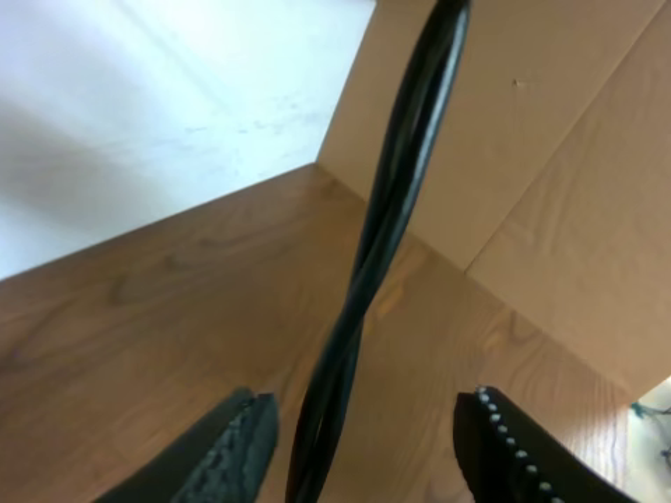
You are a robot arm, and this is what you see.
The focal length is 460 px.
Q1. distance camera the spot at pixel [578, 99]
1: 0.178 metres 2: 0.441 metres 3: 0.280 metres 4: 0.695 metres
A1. 4

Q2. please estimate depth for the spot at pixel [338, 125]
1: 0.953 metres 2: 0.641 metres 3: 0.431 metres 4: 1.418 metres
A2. 1

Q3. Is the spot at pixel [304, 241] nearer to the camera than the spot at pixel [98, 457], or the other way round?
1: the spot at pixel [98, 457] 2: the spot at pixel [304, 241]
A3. 1

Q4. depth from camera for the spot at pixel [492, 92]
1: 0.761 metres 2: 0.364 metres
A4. 1

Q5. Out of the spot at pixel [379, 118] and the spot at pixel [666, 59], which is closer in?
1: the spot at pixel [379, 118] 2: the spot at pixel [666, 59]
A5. 2

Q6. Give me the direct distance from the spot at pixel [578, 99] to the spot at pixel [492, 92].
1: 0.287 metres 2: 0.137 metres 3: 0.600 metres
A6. 2

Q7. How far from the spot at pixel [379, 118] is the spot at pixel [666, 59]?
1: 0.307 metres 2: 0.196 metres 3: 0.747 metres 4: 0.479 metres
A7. 4

